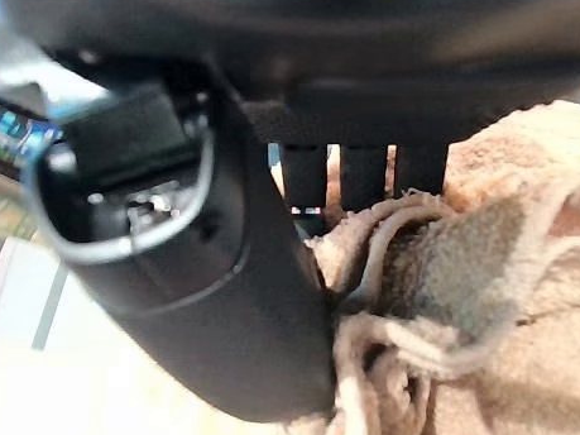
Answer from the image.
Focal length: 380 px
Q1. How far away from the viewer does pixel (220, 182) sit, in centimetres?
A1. Measured from the camera, pixel (220, 182) is 5.5 cm away.

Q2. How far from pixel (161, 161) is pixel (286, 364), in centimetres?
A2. The direct distance between pixel (286, 364) and pixel (161, 161) works out to 4.4 cm.

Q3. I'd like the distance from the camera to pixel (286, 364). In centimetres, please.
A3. Measured from the camera, pixel (286, 364) is 7.5 cm away.

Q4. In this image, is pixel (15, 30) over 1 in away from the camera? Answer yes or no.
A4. yes

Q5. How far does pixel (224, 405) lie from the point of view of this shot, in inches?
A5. Pixel (224, 405) lies at roughly 3.0 in from the camera.

